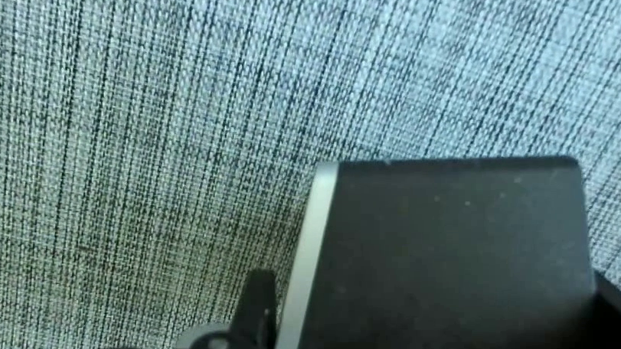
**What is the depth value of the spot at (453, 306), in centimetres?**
13.8cm

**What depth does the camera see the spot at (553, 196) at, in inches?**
5.7in

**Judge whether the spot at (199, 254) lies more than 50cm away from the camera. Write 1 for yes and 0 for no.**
0

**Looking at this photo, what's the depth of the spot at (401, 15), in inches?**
8.2in

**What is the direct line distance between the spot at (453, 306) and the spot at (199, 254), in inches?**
5.6in

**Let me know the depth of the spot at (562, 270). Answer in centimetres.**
14.1cm

